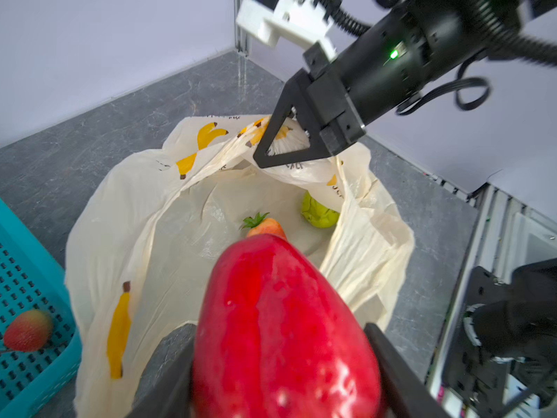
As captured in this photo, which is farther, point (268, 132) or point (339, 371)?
point (268, 132)

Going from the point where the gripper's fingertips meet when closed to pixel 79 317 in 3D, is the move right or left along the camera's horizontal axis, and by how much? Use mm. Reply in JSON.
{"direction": "left", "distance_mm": 129}

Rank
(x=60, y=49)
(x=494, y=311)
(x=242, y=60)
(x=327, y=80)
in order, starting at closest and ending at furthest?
(x=327, y=80)
(x=494, y=311)
(x=60, y=49)
(x=242, y=60)

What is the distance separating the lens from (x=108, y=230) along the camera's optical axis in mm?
184

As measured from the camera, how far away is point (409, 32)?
0.484ft

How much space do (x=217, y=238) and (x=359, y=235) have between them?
23.6 centimetres

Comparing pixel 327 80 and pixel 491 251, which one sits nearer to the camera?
pixel 327 80

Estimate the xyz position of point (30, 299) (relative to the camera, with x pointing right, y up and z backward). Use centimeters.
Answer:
(-30.9, -10.5, -30.1)

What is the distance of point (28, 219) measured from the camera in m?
0.346

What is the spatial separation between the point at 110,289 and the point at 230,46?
720 millimetres

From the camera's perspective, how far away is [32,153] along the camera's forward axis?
0.403 m

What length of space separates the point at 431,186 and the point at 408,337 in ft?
0.979

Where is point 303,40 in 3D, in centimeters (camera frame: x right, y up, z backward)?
(1.9, 11.9, -17.5)

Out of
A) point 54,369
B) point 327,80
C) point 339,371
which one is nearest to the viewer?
point 339,371

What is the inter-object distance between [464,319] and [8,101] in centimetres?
79.2

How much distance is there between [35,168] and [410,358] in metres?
0.629

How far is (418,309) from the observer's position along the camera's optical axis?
13.77 inches

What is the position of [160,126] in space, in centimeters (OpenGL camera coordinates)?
(-23.4, 15.4, -47.0)

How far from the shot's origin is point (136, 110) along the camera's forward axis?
48.5 cm

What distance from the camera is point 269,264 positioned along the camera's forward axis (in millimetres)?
81

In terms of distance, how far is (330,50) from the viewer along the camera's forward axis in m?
0.150

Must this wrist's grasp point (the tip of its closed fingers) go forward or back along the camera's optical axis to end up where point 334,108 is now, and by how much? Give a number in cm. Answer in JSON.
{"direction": "forward", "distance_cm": 5.8}

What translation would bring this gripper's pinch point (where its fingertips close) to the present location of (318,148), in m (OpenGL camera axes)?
(0.031, 0.095, -0.093)

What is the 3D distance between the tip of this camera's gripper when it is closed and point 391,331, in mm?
304

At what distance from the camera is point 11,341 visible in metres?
0.253

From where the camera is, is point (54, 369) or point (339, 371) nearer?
point (339, 371)

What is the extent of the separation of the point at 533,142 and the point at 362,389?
1.960 feet
